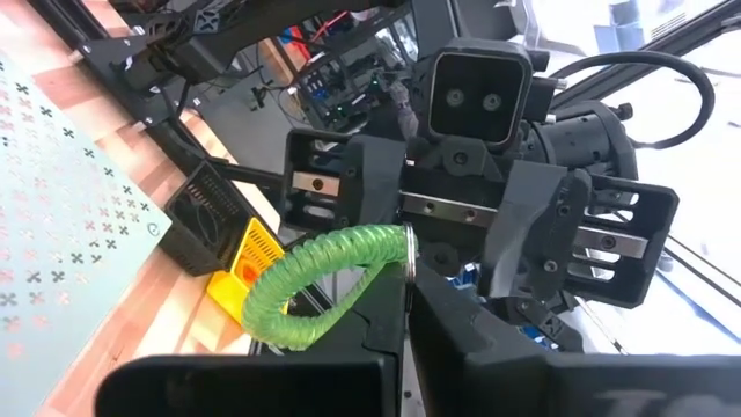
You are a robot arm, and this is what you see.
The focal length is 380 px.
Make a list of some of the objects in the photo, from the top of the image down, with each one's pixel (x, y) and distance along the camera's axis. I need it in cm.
black plastic basket: [208, 216], 57.4 cm
white patterned board: [75, 232], 21.2 cm
yellow plastic basket: [257, 250], 62.4 cm

